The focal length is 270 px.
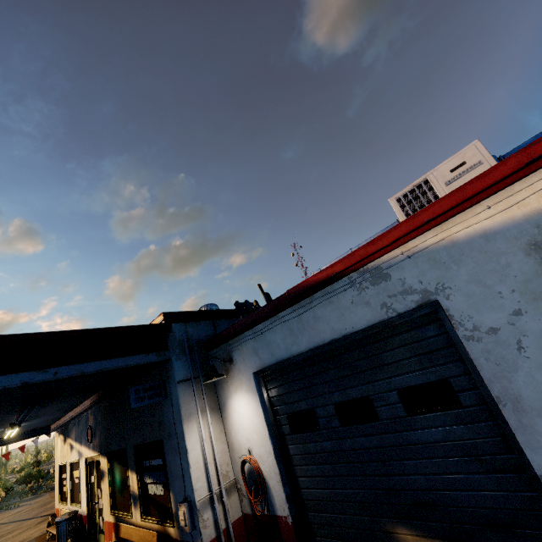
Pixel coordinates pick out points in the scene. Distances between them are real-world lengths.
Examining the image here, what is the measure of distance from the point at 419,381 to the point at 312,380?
1.70 meters

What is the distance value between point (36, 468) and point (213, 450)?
5840 cm

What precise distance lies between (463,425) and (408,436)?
0.69 metres

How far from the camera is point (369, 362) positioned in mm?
3961

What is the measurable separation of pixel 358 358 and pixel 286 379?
5.08 feet

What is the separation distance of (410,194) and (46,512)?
83.6 ft

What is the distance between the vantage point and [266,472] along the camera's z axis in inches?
196

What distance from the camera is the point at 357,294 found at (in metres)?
3.98

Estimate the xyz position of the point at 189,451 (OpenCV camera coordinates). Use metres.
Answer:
(-1.58, 3.50, 5.24)

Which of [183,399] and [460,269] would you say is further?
[183,399]

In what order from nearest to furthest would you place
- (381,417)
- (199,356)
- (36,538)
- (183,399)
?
(381,417)
(183,399)
(199,356)
(36,538)

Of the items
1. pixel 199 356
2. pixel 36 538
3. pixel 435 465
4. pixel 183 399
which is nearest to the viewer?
pixel 435 465

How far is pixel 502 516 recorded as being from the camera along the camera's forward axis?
113 inches

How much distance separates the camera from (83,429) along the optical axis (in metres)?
10.2

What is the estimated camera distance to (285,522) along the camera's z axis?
15.1 ft

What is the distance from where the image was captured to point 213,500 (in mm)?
5043

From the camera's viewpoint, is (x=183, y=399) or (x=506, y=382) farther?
(x=183, y=399)

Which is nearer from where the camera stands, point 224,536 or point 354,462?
point 354,462

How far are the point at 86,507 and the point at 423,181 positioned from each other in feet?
45.6

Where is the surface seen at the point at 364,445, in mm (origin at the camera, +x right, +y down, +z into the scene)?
(1358, 2538, 3934)

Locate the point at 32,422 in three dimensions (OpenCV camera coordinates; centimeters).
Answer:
(-914, 580, 1039)

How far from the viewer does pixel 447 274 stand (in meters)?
3.21

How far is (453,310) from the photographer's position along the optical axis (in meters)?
3.15
